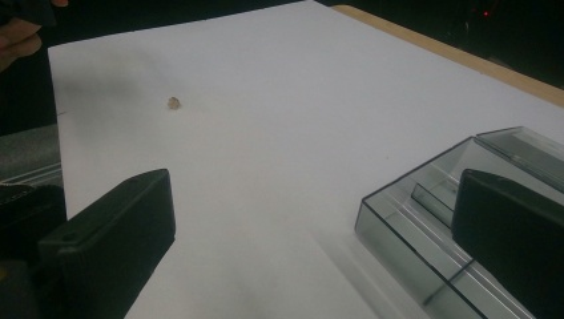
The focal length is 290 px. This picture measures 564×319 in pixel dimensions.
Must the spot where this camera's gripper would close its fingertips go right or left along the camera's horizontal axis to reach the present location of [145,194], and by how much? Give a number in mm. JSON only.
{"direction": "left", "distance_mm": 43}

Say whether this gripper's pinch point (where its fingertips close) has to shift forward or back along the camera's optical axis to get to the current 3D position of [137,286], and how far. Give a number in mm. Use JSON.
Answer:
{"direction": "back", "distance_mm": 43}

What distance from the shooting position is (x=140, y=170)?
259mm

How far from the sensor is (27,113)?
1.257 metres

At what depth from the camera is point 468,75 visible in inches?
15.63

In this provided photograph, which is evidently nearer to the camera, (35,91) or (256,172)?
(256,172)

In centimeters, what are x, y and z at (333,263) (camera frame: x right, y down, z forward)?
(3.5, 7.2, 19.8)

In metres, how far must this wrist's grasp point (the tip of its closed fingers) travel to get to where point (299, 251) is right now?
0.109

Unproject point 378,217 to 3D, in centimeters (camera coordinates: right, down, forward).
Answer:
(5.8, 3.5, 17.3)

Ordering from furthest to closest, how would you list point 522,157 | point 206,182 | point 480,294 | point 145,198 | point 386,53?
point 386,53 > point 522,157 > point 206,182 > point 480,294 > point 145,198

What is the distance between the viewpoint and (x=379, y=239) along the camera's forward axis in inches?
7.19

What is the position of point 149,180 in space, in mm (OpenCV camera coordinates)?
(-36, 6, 79)

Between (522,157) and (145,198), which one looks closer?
(145,198)

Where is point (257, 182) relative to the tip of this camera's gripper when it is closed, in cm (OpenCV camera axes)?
(-3.0, 1.4, 13.9)

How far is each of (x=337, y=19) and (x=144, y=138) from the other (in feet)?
1.487

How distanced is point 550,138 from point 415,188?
198mm

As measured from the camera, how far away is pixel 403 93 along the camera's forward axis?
36.3 cm

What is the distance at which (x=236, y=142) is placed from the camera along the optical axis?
29.0 cm

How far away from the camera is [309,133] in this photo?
302 millimetres

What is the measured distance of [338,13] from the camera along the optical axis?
0.594m

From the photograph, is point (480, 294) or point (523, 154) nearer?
point (480, 294)

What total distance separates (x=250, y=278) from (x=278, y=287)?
19 millimetres

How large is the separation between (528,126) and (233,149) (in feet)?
1.051

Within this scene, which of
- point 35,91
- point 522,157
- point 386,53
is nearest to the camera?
point 522,157

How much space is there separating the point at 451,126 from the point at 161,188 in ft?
1.056

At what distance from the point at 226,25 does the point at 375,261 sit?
0.488 m

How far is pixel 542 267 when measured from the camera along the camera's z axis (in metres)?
0.065
